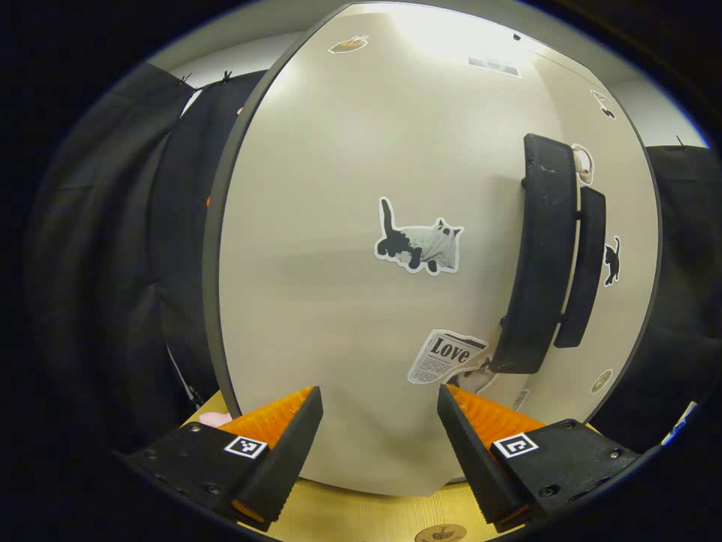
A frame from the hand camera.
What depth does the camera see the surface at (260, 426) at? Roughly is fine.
0.09 m

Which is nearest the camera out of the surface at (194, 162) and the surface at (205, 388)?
the surface at (194, 162)

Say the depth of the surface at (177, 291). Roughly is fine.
0.63 m

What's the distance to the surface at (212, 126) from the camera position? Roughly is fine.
0.58 m

